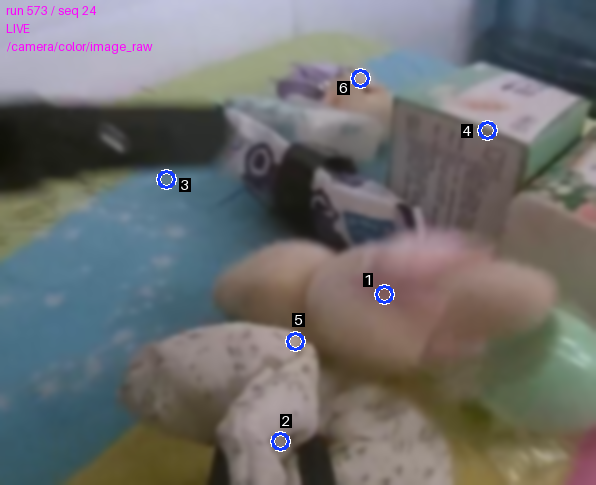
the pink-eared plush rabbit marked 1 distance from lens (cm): 13.7
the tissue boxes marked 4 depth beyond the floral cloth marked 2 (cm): 9.7
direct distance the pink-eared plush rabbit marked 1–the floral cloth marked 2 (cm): 5.0
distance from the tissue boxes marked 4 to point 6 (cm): 15.0
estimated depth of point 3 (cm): 29.3
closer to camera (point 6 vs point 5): point 5
